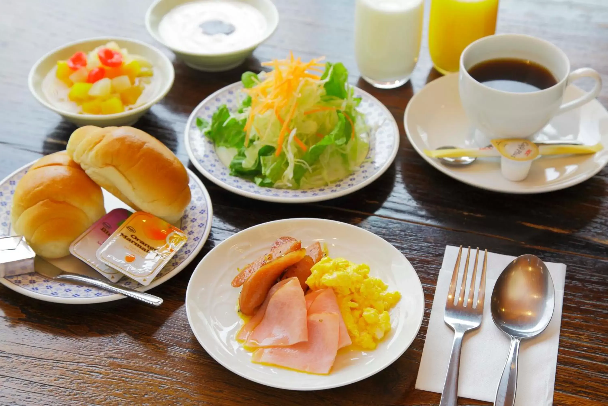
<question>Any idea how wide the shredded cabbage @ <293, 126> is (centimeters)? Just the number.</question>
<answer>12.6</answer>
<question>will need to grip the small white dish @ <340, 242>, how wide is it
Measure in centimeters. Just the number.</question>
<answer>15.9</answer>
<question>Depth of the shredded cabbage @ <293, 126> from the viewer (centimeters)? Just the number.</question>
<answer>67.9</answer>
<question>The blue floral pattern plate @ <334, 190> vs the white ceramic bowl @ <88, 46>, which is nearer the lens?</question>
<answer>blue floral pattern plate</answer>
